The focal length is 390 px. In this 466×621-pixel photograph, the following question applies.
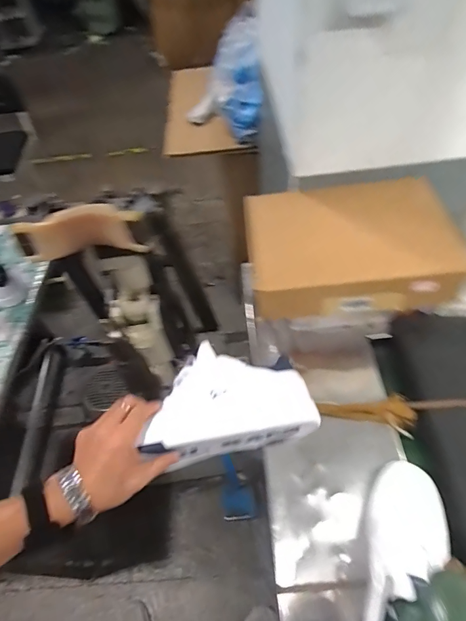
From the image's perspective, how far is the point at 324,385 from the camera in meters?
0.86

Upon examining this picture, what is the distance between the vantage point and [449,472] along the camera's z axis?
0.68 metres

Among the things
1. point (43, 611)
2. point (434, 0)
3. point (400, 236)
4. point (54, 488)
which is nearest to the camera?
point (54, 488)

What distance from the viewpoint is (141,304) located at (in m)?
0.81

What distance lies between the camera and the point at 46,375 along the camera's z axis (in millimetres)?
1594

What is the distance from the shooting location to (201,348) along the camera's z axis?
0.58 meters

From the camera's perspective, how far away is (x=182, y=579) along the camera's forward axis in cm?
119.5

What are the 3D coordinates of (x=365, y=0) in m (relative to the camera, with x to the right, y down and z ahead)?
(0.182, -0.426, 0.532)

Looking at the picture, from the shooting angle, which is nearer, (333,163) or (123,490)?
(123,490)

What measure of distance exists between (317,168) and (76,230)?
48.5 centimetres

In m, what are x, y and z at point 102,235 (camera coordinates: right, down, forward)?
(-0.205, -0.118, 0.606)

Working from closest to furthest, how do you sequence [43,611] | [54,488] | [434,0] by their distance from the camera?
[54,488], [434,0], [43,611]

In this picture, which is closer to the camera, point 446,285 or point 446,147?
point 446,285

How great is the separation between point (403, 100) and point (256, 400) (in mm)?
589

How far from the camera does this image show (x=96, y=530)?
1261 millimetres

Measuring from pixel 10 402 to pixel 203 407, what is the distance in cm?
143.5

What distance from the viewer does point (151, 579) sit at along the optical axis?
1.20 metres

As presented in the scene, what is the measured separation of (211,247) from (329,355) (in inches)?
45.35

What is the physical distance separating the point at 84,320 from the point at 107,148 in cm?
146.7

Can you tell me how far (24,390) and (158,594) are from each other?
93.4cm

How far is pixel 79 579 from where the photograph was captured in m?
1.20

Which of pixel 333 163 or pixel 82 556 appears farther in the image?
pixel 82 556

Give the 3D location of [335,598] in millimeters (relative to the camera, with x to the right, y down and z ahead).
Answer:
(157, 440, 592)
